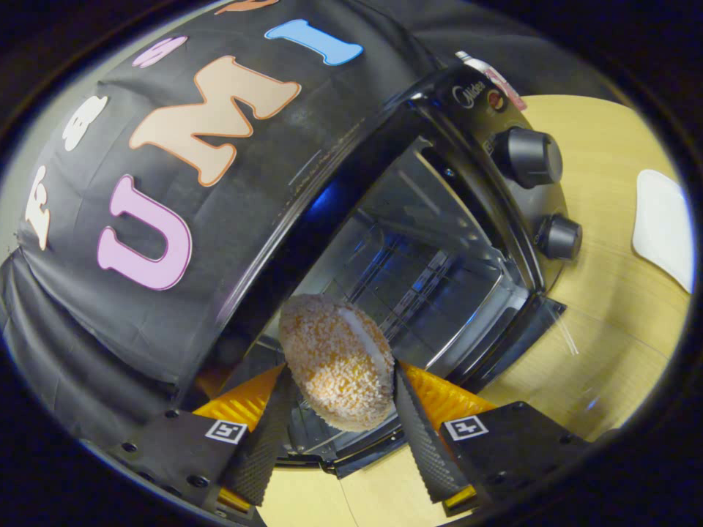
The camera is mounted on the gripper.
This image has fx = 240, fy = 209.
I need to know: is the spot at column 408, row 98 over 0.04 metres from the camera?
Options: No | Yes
Yes
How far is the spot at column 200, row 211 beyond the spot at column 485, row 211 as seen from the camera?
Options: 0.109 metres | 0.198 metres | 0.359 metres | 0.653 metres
0.359 metres
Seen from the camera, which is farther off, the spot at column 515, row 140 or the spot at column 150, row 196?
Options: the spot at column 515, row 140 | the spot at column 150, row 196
the spot at column 150, row 196
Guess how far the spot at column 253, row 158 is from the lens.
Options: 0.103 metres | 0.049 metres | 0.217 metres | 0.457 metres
0.457 metres
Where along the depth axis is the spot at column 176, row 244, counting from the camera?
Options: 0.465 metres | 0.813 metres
0.465 metres
